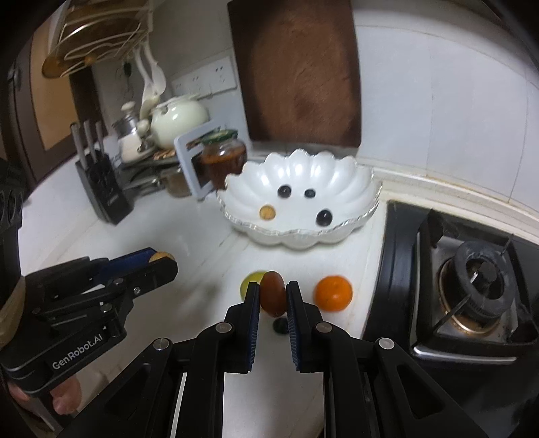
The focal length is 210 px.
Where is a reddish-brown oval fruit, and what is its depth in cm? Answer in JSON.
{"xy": [273, 298], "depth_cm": 11.5}
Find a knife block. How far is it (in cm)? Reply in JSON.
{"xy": [101, 182], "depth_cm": 41.7}
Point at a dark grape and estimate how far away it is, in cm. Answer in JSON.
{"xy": [280, 326], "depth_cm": 21.5}
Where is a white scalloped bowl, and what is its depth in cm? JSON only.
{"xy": [354, 182], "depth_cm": 38.1}
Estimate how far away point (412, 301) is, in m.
0.206
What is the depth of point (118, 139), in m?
0.465
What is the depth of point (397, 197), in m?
0.377
